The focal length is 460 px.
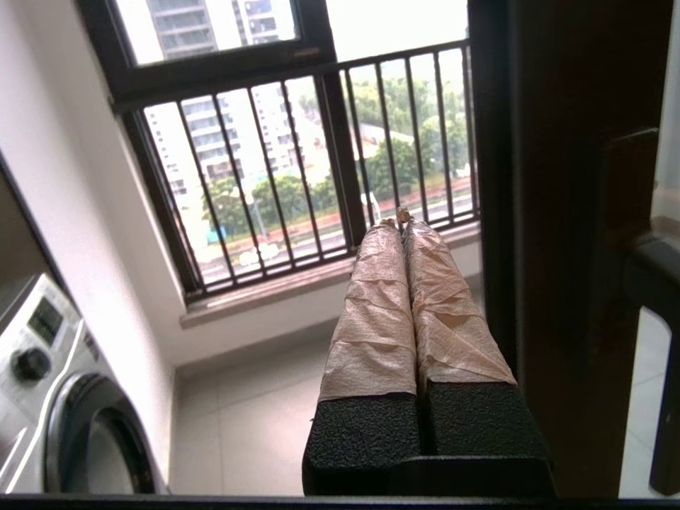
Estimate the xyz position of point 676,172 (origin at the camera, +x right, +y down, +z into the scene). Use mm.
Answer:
(1584, -390, 2077)

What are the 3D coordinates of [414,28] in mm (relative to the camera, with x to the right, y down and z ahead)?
(298, -904, 1827)

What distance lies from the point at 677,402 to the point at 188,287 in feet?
6.415

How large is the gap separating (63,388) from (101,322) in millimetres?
447

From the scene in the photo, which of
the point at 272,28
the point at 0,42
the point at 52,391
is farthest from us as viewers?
the point at 272,28

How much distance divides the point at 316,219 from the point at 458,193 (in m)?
0.688

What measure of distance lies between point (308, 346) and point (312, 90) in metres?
1.079

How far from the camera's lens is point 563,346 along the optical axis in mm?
244

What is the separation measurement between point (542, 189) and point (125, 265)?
1.757 metres

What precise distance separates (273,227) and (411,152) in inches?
27.07

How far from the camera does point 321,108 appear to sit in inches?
72.55

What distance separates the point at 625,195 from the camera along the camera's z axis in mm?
200

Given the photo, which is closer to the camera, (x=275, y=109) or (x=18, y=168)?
(x=18, y=168)

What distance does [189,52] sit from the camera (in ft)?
5.442

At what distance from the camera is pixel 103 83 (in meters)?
1.576

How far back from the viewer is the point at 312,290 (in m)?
2.011

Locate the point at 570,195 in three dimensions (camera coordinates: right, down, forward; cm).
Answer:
(10.6, -2.8, 20.7)

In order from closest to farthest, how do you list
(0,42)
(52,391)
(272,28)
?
(52,391)
(0,42)
(272,28)

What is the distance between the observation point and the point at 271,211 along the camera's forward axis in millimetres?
1958

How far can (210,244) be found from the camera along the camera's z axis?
6.380 ft

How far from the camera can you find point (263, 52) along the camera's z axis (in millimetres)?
1709

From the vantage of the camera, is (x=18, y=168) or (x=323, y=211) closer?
(x=18, y=168)

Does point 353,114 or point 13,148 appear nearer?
point 13,148
